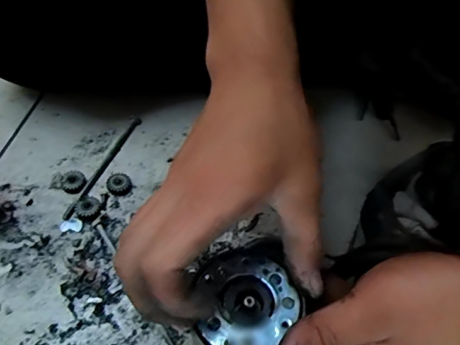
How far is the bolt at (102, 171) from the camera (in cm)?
42.3
